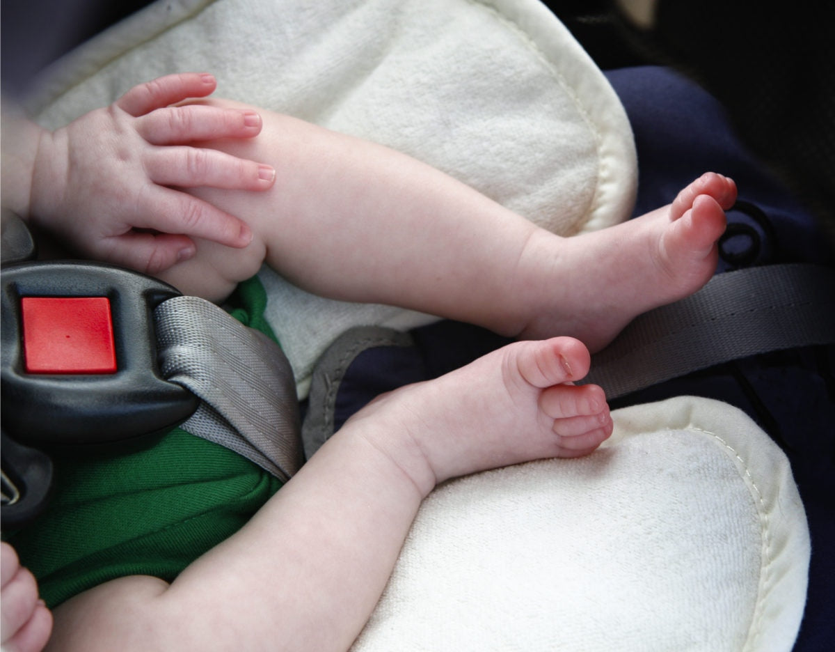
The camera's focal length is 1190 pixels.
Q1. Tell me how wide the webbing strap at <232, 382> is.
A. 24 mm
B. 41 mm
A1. B.

